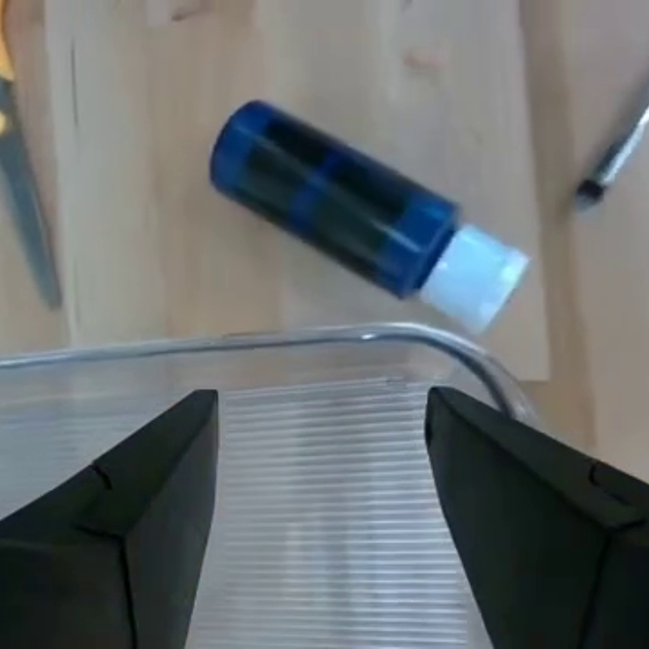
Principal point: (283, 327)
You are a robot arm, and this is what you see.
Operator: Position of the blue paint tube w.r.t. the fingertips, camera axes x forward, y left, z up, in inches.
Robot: [2.5, -0.2, 2.2]
